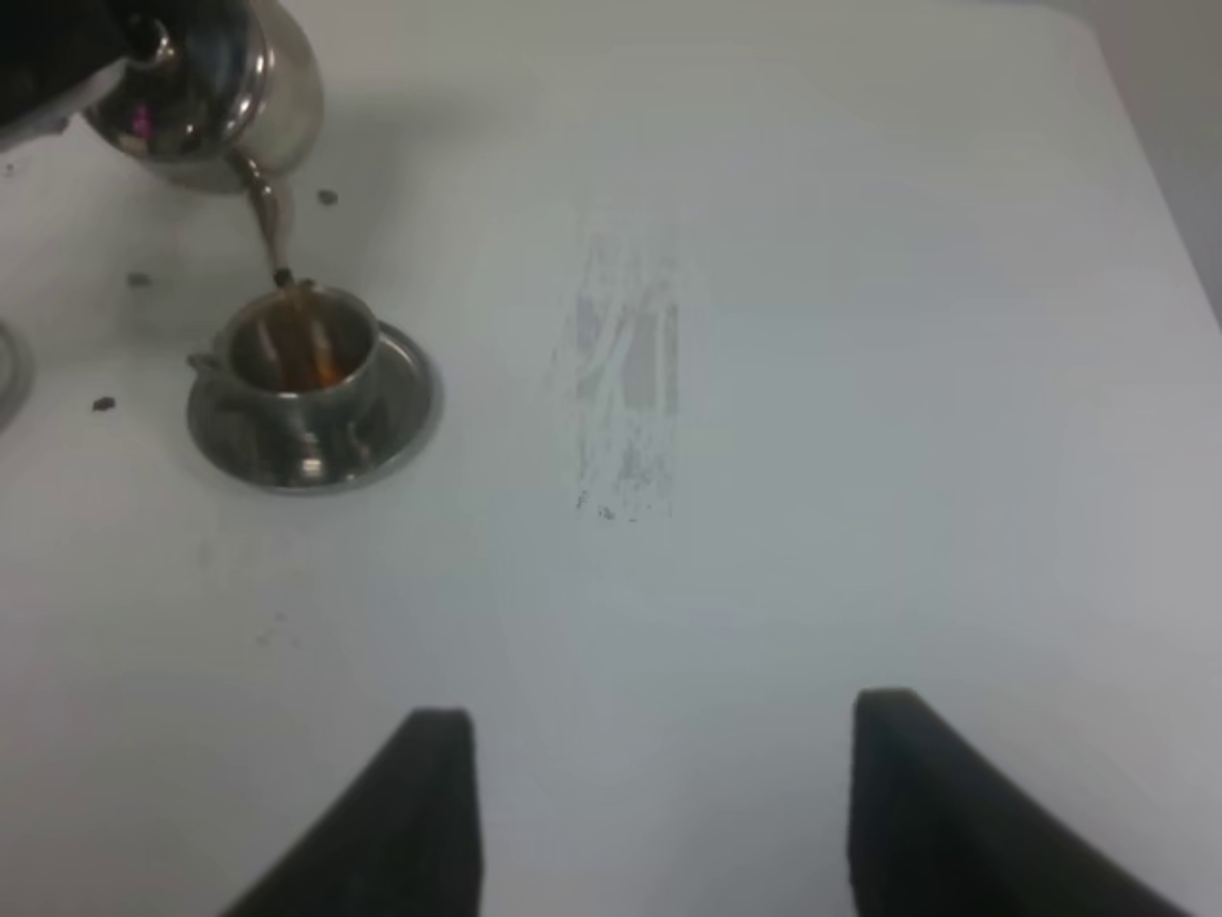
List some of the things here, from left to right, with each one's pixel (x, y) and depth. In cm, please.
- metal cup: [262, 362], 45.1 cm
- metal saucer: [329, 459], 45.0 cm

